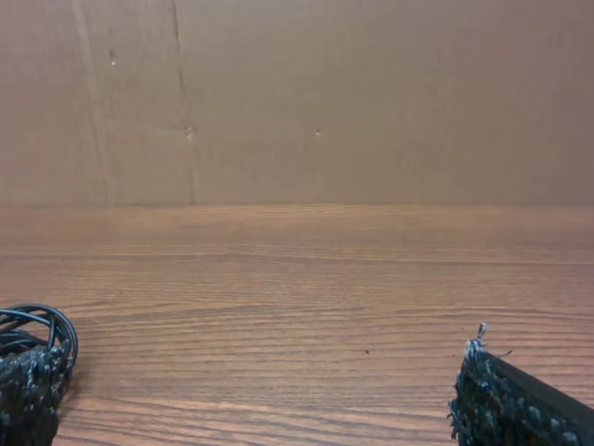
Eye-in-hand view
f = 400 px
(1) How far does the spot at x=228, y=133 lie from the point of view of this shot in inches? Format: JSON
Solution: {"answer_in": 23.3}
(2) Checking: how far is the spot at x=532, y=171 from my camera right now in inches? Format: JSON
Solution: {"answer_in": 24.2}
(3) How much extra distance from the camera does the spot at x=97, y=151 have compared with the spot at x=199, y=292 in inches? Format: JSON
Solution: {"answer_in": 7.1}
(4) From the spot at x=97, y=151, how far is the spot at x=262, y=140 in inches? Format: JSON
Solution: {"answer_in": 10.4}
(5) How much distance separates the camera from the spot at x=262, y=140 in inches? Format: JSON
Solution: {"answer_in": 23.5}
